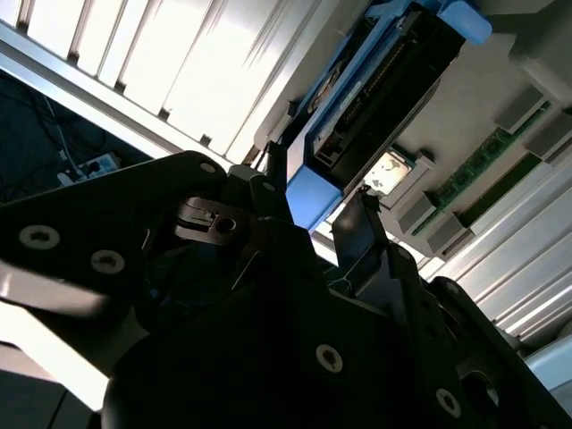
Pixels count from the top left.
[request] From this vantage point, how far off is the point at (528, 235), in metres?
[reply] Roughly 0.329 metres.
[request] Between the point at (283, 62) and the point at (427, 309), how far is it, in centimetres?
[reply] Roughly 23.0 centimetres.
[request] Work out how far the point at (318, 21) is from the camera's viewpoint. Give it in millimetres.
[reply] Roughly 252 millimetres.
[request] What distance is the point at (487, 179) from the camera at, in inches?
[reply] Roughly 11.6 inches.
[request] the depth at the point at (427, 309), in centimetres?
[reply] Roughly 8.9 centimetres.
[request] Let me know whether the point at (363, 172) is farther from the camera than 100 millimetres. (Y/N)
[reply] Y.
